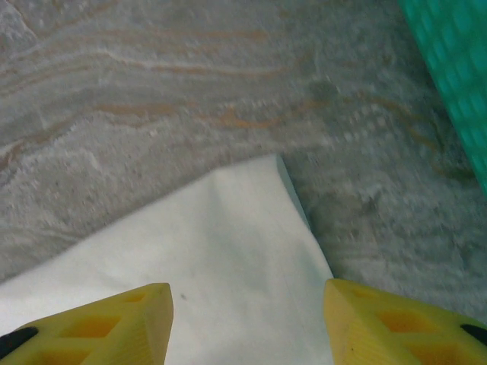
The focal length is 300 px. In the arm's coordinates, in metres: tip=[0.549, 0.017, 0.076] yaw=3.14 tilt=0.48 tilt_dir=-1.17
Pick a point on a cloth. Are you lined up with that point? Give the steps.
Cloth: pixel (232, 245)
Going straight down, the gripper lands at: (269, 254)
Error right in the picture ≈ -0.019 m
Error up in the picture ≈ 0.004 m
Picture right, in the arm's axes = (cos(yaw), sin(yaw)) = (cos(3.14), sin(3.14)) = (-1.000, 0.002)
Picture up, in the arm's axes = (-sin(yaw), cos(yaw)) = (-0.002, -1.000)
Move = error right × picture right + error up × picture up = -0.019 × (-1.000, 0.002) + 0.004 × (-0.002, -1.000) = (0.019, -0.004) m
Target = tip + move = (0.549, 0.017) + (0.019, -0.004) = (0.568, 0.013) m
Distance to move = √(0.019² + (-0.004)²) = 0.019 m
Lined up (within 0.02 m)? 0.019 < 0.02, so yes
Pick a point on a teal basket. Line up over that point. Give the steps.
Teal basket: pixel (449, 28)
Going straight down, the gripper lands at: (269, 254)
Error right in the picture ≈ 0.065 m
Error up in the picture ≈ 0.084 m
Picture right, in the arm's axes = (cos(yaw), sin(yaw)) = (cos(3.14), sin(3.14)) = (-1.000, 0.002)
Picture up, in the arm's axes = (-sin(yaw), cos(yaw)) = (-0.002, -1.000)
Move = error right × picture right + error up × picture up = 0.065 × (-1.000, 0.002) + 0.084 × (-0.002, -1.000) = (-0.065, -0.084) m
Target = tip + move = (0.549, 0.017) + (-0.065, -0.084) = (0.484, -0.067) m
Distance to move = √((-0.065)² + (-0.084)²) = 0.106 m
Lined up already (within 0.02 m)? 0.106 ≥ 0.02, so no
